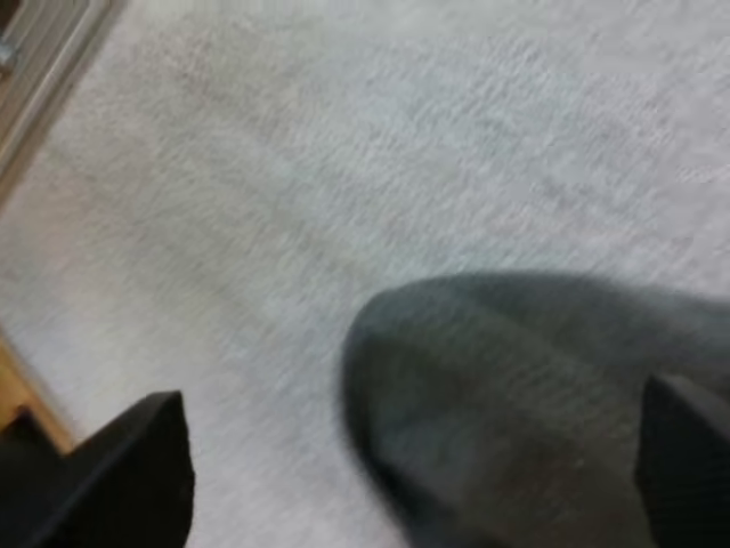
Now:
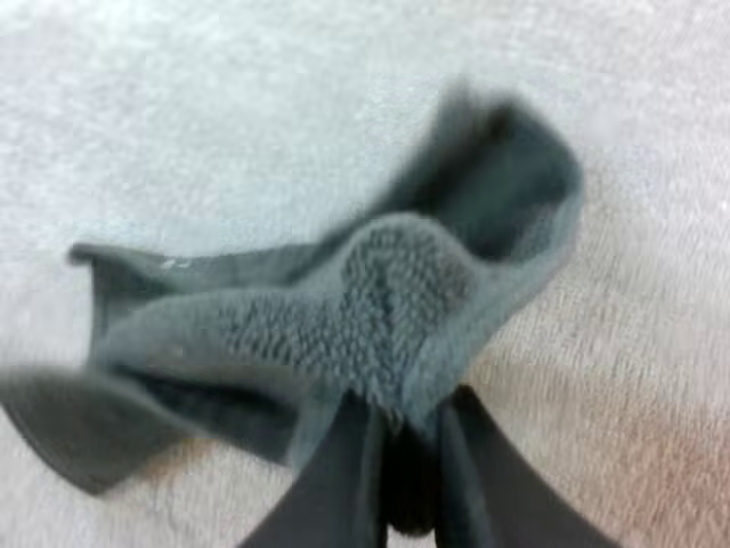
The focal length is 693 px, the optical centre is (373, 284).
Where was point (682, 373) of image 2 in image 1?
out of view
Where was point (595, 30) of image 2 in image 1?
out of view
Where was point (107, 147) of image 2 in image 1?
out of view
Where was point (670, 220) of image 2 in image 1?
out of view
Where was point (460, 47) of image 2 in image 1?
out of view
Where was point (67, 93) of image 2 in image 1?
out of view
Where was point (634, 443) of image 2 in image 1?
out of view
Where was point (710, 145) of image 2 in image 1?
out of view
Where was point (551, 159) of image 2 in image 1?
out of view
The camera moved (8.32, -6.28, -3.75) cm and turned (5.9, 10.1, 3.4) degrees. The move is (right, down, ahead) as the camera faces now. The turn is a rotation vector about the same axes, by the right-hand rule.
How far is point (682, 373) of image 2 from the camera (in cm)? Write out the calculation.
Same point in image 1: out of view, so can't triangulate
Depth by eye ≈ 27.4 cm
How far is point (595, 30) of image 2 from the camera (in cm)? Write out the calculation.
Same point in image 1: out of view, so can't triangulate
Depth by eye ≈ 33.0 cm
